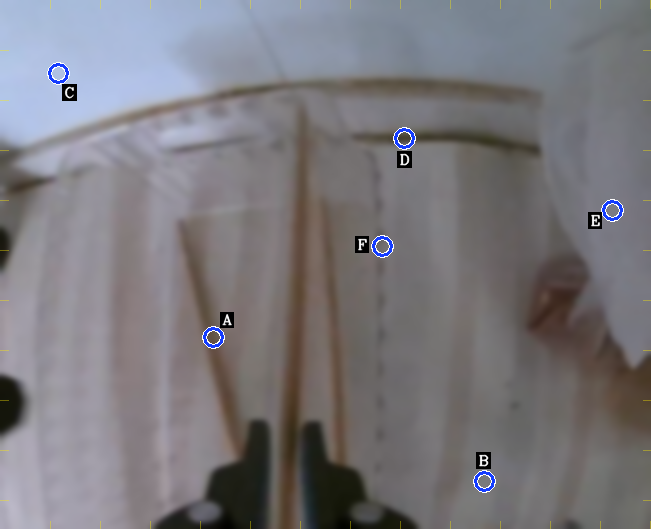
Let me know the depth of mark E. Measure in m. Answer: approx. 0.131 m
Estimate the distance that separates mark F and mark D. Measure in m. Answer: approx. 0.076 m
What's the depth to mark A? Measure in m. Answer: approx. 0.251 m
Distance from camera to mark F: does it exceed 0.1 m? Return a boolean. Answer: true
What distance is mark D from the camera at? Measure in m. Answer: approx. 0.256 m
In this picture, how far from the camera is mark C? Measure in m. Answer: approx. 0.200 m
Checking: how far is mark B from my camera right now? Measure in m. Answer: approx. 0.201 m
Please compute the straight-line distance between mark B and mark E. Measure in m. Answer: approx. 0.166 m
